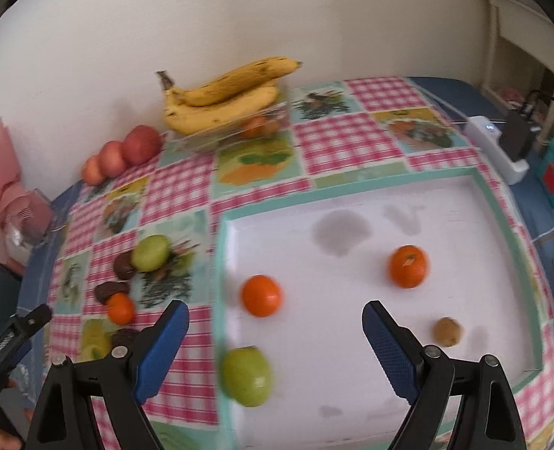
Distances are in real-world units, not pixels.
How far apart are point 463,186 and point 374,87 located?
236 millimetres

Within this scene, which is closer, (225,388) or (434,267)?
(225,388)

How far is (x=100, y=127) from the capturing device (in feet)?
1.212

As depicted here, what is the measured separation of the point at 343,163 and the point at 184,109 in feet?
0.719

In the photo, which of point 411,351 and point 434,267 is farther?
point 434,267

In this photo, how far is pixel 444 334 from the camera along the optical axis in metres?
0.127

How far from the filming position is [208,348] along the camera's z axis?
183 mm

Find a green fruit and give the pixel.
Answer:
[246, 376]

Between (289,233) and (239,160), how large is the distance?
13.3cm

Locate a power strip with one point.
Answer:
(491, 149)

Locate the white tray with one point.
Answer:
(504,221)

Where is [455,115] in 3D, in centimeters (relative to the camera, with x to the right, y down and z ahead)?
(28.2, -17.9, 26.3)

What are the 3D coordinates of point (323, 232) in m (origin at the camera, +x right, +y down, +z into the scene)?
(0.042, 0.007, 0.212)

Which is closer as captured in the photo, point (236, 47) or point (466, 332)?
point (466, 332)

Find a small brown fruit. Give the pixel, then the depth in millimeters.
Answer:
[448,330], 126 millimeters

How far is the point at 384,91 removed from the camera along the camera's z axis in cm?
31.9

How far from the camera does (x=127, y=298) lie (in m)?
0.210

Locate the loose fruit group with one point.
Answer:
(151, 253)

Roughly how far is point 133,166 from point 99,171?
0.286 ft

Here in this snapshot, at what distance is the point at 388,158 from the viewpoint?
234mm

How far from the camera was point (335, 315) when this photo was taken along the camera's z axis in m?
0.171

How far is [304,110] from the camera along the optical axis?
0.332m
